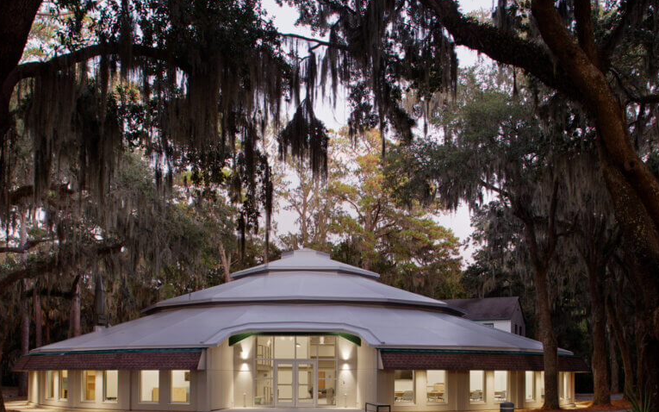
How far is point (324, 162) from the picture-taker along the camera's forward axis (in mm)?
13553

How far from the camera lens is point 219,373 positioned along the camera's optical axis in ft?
71.6

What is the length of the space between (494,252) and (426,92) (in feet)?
57.4

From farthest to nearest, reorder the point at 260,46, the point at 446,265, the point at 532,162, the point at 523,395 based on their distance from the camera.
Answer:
the point at 446,265
the point at 523,395
the point at 532,162
the point at 260,46

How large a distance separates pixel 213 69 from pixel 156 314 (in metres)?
18.0

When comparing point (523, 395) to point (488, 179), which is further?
point (523, 395)

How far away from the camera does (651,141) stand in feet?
58.9

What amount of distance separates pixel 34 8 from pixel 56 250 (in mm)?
17422

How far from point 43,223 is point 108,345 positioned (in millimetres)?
7690

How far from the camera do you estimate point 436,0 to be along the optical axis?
11.4 metres

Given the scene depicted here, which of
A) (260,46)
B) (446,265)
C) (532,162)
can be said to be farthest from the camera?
(446,265)

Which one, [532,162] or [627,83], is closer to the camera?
[627,83]

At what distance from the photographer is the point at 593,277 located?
77.6 ft

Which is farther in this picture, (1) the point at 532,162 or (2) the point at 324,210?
(2) the point at 324,210

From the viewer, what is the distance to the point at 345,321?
22332 millimetres

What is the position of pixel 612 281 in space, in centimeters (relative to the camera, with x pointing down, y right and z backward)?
(279, 1049, -2580)

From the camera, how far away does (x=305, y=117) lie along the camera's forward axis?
13.3 m

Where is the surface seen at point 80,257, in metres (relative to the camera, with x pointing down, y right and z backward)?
(1.64, -7.99, -22.35)

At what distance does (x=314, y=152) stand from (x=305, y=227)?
2744 centimetres

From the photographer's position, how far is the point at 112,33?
10426mm

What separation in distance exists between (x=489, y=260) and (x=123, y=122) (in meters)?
28.7

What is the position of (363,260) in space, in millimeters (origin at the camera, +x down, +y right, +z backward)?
(3115, 1962, -39702)

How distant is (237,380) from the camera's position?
22871 millimetres
